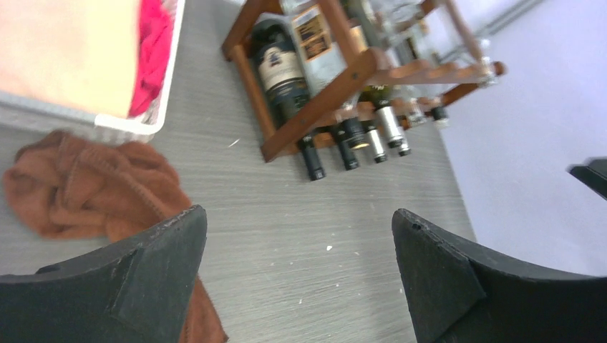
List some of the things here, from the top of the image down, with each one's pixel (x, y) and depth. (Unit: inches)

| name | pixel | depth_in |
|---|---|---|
| red cloth | [156, 25] | 15.9 |
| peach cloth | [79, 54] | 13.1 |
| wine bottle | [321, 60] | 17.4 |
| wine bottle | [276, 62] | 20.5 |
| wooden wine rack | [371, 66] | 13.1 |
| white plastic basket | [16, 111] | 12.2 |
| wine bottle | [414, 116] | 22.7 |
| wine bottle | [373, 137] | 25.9 |
| wine bottle | [404, 150] | 28.1 |
| brown cloth | [61, 185] | 12.7 |

